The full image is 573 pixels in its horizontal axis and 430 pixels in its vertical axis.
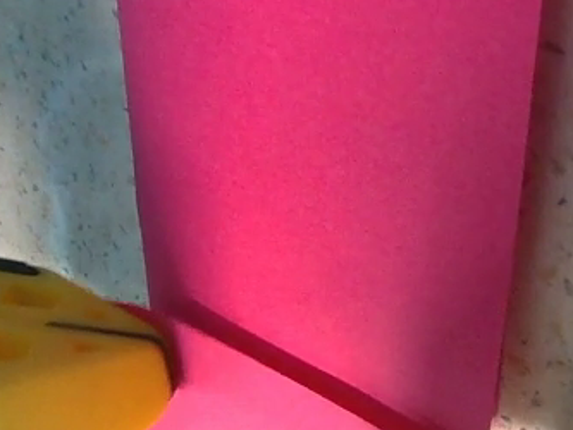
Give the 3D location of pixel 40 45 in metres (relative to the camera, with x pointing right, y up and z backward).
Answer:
(-0.064, 0.045, -0.191)

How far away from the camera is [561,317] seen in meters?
0.084

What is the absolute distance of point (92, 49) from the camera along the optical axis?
0.169m

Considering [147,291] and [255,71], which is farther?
[147,291]

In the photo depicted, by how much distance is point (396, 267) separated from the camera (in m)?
0.104

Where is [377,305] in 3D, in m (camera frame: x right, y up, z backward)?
(0.015, -0.015, -0.109)

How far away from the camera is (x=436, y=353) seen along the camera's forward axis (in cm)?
10.2

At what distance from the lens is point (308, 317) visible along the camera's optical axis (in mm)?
123

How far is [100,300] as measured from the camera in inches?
5.94

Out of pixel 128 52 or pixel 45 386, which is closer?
pixel 45 386

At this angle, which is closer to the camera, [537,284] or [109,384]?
[537,284]

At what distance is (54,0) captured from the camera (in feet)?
0.587

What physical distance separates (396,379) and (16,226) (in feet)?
0.548

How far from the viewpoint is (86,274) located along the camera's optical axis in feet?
0.660

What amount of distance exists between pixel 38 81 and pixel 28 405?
10.6cm

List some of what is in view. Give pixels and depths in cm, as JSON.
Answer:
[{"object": "paper", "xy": [331, 78], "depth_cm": 10.6}]

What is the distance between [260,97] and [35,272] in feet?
0.226

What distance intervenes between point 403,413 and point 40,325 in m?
0.071
